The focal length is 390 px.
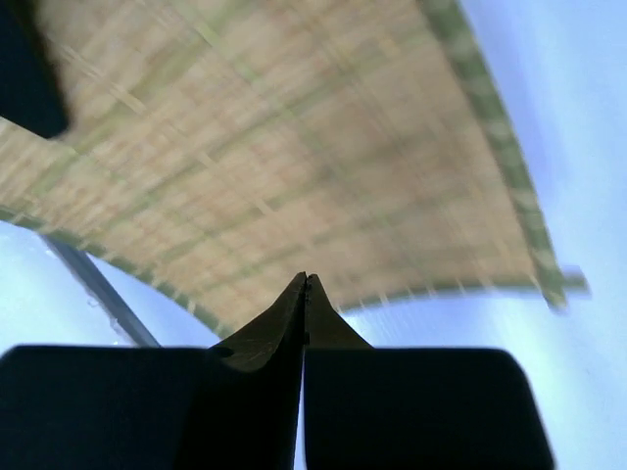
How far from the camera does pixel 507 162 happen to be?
0.207 meters

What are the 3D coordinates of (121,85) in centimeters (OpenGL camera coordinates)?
(-10.5, 7.7, -19.9)

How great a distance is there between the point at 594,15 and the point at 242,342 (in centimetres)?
21.7

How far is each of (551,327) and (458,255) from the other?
0.082 metres

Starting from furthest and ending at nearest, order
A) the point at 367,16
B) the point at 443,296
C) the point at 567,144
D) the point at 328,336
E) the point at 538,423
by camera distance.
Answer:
1. the point at 443,296
2. the point at 567,144
3. the point at 367,16
4. the point at 328,336
5. the point at 538,423

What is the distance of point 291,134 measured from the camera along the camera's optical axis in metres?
0.209

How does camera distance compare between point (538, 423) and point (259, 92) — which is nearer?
point (538, 423)

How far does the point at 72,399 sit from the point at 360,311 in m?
0.229

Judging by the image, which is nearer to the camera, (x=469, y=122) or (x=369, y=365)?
(x=369, y=365)

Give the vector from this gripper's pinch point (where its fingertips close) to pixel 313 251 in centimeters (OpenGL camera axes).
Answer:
(0.0, 0.7, -8.8)

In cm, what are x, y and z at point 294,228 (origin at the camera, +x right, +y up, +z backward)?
(-1.7, 0.2, -23.2)

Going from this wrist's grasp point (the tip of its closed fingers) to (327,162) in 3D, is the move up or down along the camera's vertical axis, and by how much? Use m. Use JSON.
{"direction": "up", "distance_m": 0.058}

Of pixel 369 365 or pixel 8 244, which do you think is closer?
pixel 369 365

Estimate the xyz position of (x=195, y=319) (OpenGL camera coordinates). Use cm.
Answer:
(-8.8, -6.1, -26.7)

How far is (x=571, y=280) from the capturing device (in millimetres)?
232

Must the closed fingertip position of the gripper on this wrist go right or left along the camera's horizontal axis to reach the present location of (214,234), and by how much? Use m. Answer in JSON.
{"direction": "left", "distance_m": 0.061}

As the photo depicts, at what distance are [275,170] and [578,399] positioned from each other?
10.19 inches

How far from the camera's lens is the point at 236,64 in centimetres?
19.4

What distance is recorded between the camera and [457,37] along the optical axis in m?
0.184

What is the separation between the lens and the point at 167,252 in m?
0.246

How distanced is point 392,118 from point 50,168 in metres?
0.199

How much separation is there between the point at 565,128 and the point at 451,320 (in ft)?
0.428

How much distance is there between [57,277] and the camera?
25.9cm

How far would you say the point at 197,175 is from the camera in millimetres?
222

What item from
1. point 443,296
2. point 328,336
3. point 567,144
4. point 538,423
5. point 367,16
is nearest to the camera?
point 538,423

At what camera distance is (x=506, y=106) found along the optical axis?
19.9cm

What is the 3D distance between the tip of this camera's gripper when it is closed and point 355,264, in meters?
0.093
